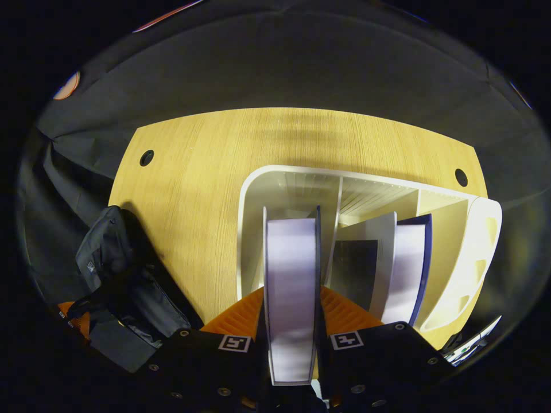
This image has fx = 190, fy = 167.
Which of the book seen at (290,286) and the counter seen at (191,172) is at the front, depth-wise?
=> The book
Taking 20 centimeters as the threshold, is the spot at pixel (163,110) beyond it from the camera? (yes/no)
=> Yes
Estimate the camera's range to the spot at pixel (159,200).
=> 37.3 centimeters
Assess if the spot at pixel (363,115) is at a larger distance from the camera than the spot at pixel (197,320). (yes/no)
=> Yes
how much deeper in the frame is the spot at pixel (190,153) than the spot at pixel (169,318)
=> 12.0 centimeters
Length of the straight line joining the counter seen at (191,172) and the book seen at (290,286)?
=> 35.9 centimeters
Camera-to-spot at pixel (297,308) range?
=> 10.3 centimeters
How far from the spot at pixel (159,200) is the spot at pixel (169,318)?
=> 30.1 centimeters
